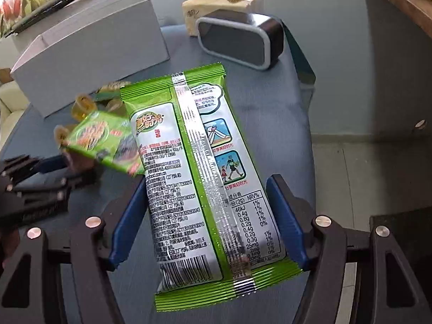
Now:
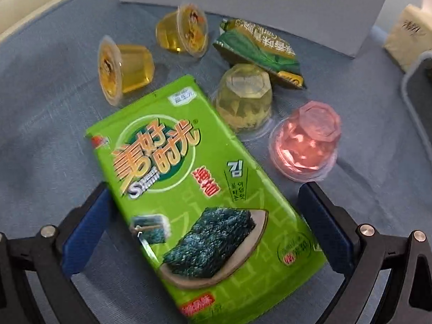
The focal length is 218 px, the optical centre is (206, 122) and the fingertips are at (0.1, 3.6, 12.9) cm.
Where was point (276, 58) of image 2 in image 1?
[122, 90]
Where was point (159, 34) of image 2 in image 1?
[74, 116]
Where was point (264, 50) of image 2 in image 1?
[115, 90]
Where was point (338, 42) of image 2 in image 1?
[154, 59]
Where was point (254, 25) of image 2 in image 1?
[108, 84]
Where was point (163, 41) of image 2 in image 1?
[78, 118]
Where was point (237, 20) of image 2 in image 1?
[99, 87]
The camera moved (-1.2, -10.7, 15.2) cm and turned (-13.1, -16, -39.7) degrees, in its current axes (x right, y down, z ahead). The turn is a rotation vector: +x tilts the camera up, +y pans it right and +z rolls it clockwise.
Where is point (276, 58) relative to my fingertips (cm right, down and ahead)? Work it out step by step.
Match in image 1: (122, 90)
Lens distortion: too large to triangulate
Depth ~ 13.6 cm
Right of the camera ~ 4.7 cm
Down from the camera ~ -4.2 cm
Offset = (right, down, depth) - fingertips = (4.7, -4.2, 13.6) - (0.1, 3.6, 12.9) = (4.6, -7.8, 0.7) cm
Between the fingers? no
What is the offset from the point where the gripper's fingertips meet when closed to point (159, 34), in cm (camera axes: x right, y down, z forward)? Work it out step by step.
Match in image 1: (74, 116)
Lens distortion: too large to triangulate
Depth ~ 16.3 cm
Right of the camera ~ -3.8 cm
Down from the camera ~ -7.1 cm
Offset = (right, down, depth) - fingertips = (-3.8, -7.1, 16.3) - (0.1, 3.6, 12.9) = (-3.9, -10.7, 3.4) cm
Between the fingers? no
